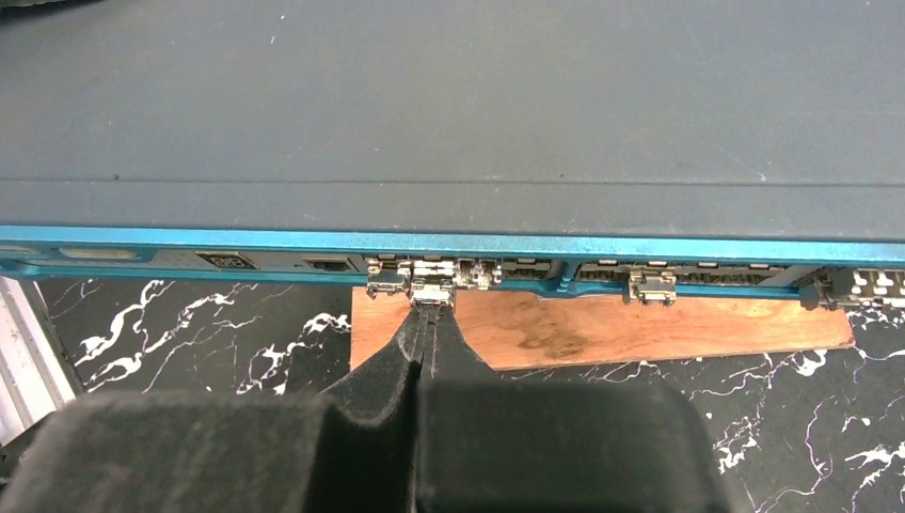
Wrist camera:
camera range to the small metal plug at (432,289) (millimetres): 142
